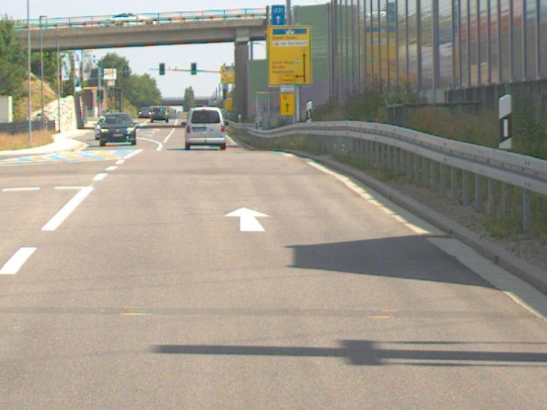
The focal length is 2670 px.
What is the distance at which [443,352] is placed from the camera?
1552cm

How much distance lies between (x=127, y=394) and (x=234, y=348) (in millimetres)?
2469

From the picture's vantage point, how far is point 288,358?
49.3 feet

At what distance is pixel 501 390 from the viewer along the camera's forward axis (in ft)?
44.6

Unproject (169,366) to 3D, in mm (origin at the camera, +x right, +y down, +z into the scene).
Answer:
(-562, 868, 14435)

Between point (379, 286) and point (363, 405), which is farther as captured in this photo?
point (379, 286)

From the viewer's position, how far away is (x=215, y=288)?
1968 cm

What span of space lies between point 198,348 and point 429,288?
4749mm

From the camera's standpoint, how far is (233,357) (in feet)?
49.3

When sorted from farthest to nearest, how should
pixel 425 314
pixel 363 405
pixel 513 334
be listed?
pixel 425 314, pixel 513 334, pixel 363 405

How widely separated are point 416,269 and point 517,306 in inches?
132

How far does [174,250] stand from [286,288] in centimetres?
418

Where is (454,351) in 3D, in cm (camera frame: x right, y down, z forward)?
(105, 84, 1550)

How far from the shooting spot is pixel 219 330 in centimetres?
1678

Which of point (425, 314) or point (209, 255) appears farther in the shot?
point (209, 255)

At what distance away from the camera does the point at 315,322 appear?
17.2m

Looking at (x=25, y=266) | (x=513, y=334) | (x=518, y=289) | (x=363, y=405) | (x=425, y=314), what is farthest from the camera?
(x=25, y=266)

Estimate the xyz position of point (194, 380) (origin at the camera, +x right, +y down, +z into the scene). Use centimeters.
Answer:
(-41, 90, 1378)

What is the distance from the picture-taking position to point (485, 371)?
14516 mm

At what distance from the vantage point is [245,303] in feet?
61.0

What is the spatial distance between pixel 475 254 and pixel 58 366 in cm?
1016

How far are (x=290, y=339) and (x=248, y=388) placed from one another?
2.69 meters
